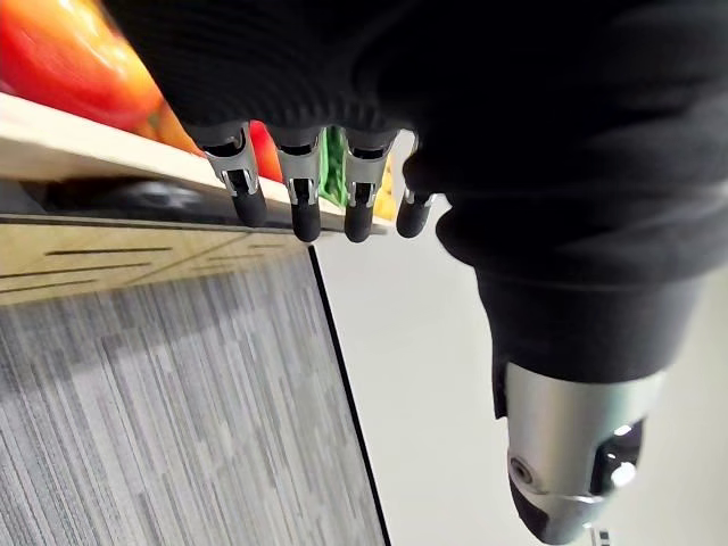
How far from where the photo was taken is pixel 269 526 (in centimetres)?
106.3

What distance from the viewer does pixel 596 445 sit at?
80 millimetres

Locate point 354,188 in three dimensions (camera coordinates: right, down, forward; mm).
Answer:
(-8, -41, 148)

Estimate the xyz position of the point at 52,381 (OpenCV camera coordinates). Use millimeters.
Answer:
(-567, 172, 606)

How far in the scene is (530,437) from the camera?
0.088 metres

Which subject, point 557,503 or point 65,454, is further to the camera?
point 65,454

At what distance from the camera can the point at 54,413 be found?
59.7 centimetres

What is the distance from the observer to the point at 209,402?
0.936 meters

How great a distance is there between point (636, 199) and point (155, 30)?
0.281 ft

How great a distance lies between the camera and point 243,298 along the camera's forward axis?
45.69 inches

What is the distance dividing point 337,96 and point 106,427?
2.820 ft

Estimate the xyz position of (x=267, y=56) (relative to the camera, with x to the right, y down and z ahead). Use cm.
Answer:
(-2.0, -4.2, 6.4)

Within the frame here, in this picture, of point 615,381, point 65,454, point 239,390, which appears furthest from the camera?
point 239,390

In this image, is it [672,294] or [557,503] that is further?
[557,503]

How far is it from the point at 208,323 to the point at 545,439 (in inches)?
40.96

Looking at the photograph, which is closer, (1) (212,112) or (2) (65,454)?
(1) (212,112)

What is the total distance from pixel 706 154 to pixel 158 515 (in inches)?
39.61

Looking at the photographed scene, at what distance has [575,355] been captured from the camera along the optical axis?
7.3cm

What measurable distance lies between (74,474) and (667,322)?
2.847 feet

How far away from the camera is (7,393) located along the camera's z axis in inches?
21.28

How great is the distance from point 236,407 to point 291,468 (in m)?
0.373

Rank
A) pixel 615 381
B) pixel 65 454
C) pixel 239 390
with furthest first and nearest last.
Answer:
1. pixel 239 390
2. pixel 65 454
3. pixel 615 381

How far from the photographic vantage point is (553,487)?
3.49 inches
